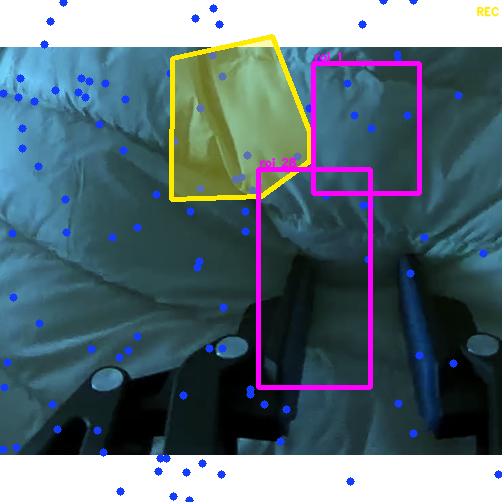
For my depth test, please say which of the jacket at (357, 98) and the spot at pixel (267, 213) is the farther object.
The spot at pixel (267, 213) is the more distant one.
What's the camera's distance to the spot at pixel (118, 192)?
122 millimeters.
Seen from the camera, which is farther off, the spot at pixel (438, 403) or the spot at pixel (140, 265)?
I think the spot at pixel (140, 265).
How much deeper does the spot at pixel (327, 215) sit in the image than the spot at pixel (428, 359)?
Something like 35 millimeters.
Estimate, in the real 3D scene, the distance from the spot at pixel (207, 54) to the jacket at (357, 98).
Straight line: 51 millimeters.
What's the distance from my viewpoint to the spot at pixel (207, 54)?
It's about 117 millimeters away.
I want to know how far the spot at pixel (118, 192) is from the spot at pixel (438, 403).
approx 101 millimeters
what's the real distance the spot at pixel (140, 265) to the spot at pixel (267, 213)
I get 41 millimeters.
